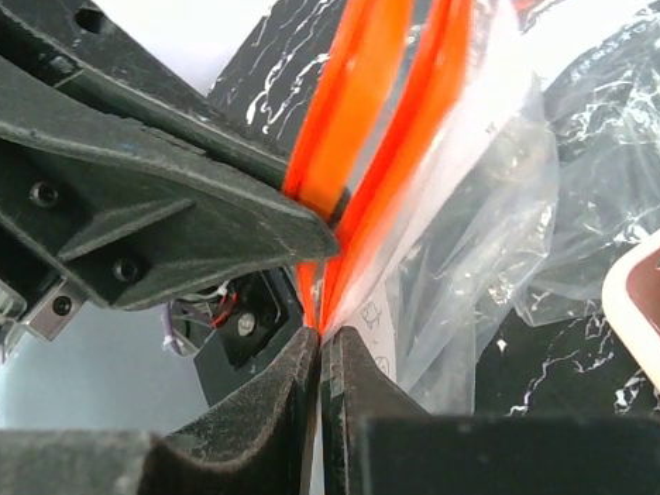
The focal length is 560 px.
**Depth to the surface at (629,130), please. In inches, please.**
The depth is 12.1 inches.

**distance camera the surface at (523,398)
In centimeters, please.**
It's 29.5 centimeters away.

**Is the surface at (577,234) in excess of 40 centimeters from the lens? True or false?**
False

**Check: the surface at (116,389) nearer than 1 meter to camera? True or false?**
True

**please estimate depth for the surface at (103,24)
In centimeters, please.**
The surface at (103,24) sits about 14.2 centimeters away.

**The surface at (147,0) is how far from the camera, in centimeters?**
Approximately 64.2 centimeters.

